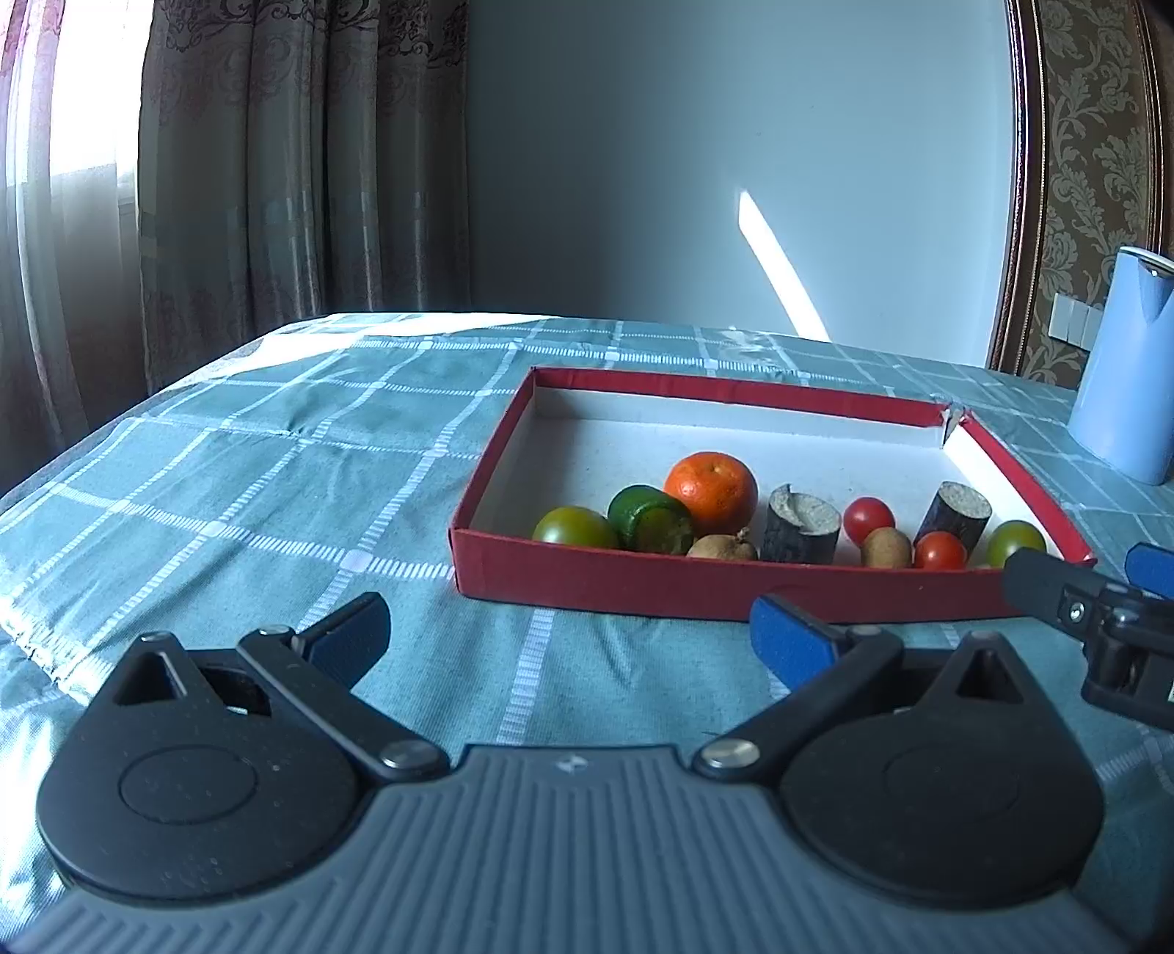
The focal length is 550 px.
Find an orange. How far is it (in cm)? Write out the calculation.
Position in the image: (715, 485)
Opposite edges: (689, 456), (741, 529)
Size in pixels = √((741 - 689)² + (529 - 456)²) = 90 px
True size ≈ 4.2 cm
Distance from the camera = focal length · true size / size in pixels = 550 · 4.2 / 90 = 25.7 cm
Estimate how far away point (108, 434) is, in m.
0.335
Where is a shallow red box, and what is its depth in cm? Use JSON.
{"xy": [577, 435], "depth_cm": 34.6}
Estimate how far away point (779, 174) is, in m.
0.957
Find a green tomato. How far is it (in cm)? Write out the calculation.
Position in the image: (569, 525)
Opposite edges: (538, 522), (614, 530)
Size in pixels = √((614 - 538)² + (530 - 522)²) = 76 px
True size ≈ 3.0 cm
Distance from the camera = focal length · true size / size in pixels = 550 · 3.0 / 76 = 21.7 cm
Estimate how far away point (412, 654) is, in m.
0.186
